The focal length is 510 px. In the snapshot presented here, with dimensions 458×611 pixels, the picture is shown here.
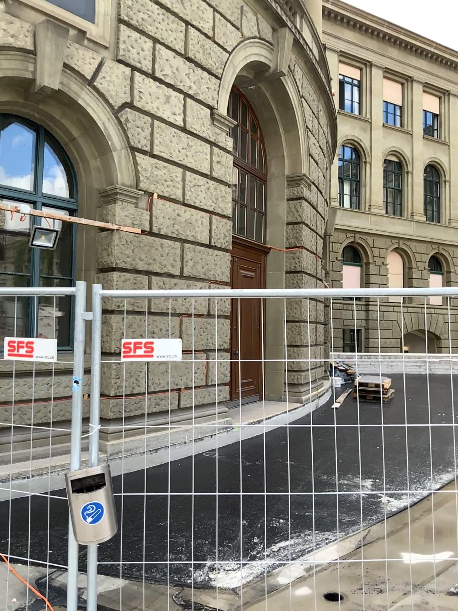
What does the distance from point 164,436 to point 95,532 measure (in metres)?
0.47

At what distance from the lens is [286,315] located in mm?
2311

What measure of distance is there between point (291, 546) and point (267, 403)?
7.27 ft

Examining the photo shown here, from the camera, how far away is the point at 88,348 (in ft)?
7.35

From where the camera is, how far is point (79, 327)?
2.21m

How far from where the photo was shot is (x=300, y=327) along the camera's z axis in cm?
232

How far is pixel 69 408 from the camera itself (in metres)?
2.27

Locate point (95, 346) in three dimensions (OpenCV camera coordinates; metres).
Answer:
(-0.59, 0.18, 2.22)

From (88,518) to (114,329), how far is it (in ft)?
2.60

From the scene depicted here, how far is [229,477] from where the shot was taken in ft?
7.50

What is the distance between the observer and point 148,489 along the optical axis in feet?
7.50

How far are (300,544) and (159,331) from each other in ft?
8.52

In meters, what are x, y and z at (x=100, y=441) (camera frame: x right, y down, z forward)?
(-0.58, 0.61, 2.27)

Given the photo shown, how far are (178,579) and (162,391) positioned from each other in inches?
70.1

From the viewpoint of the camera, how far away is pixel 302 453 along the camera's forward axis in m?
2.29

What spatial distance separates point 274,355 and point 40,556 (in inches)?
98.2

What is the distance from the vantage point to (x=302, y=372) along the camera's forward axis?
7.59 ft

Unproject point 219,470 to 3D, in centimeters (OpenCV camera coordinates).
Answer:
(-5, 75, 228)
